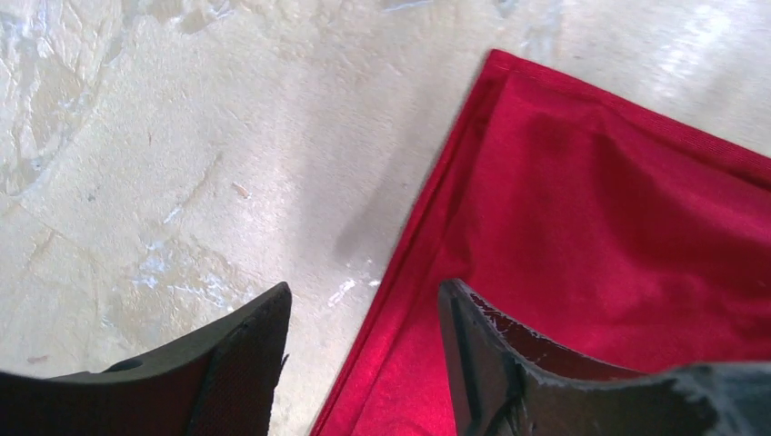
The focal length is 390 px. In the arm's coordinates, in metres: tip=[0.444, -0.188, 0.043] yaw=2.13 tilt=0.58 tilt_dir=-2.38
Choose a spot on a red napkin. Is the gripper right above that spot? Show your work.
Red napkin: at (593, 209)
Going straight down, the gripper lands at: (381, 261)
Offset right in the picture ≈ 0.087 m
Offset up in the picture ≈ 0.027 m
Picture right, in the arm's axes = (cos(yaw), sin(yaw)) = (cos(2.13), sin(2.13)) = (-0.531, 0.848)
Picture up, in the arm's axes = (-sin(yaw), cos(yaw)) = (-0.848, -0.531)
Move = offset right * picture right + offset up * picture up = 0.087 * (-0.531, 0.848) + 0.027 * (-0.848, -0.531) = (-0.069, 0.059) m
Target = tip + move = (0.444, -0.188) + (-0.069, 0.059) = (0.375, -0.129) m
Length of the move = sqrt((-0.069)^2 + 0.059^2) = 0.091 m
Lined up (within 0.02 m)? 0.091 >= 0.02, so no
